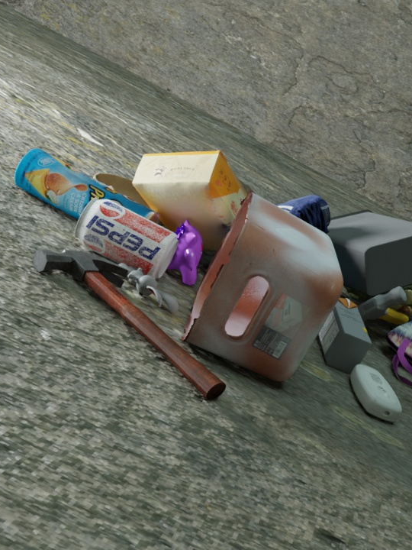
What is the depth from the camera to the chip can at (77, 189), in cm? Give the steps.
Edge pixels: (29, 151), (158, 222)
True size parallel to the image plane: about 23.6 cm
Apparent size = sqrt((158 - 29)^2 + (222 - 151)^2) = 147 px
Focal length: about 700 px
Depth = focal length * true size / apparent size = 700 * 23.6 / 147 = 112.4 cm
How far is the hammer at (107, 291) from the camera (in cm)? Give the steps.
Edge pixels: (38, 249), (224, 391)
True size parallel to the image plane: about 28.9 cm
Apparent size = sqrt((224 - 38)^2 + (391 - 249)^2) = 234 px
Depth = focal length * true size / apparent size = 700 * 28.9 / 234 = 86.5 cm
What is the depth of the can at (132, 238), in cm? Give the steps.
Edge pixels: (81, 214), (171, 259)
True size parallel to the image plane: about 14.9 cm
Apparent size = sqrt((171 - 81)^2 + (259 - 214)^2) = 101 px
Depth = focal length * true size / apparent size = 700 * 14.9 / 101 = 103.3 cm
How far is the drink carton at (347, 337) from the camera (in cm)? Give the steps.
Edge pixels: (358, 309), (325, 363)
True size parallel to the image plane: about 10.0 cm
Apparent size = sqrt((358 - 325)^2 + (363 - 309)^2) = 63 px
Depth = focal length * true size / apparent size = 700 * 10.0 / 63 = 111.1 cm
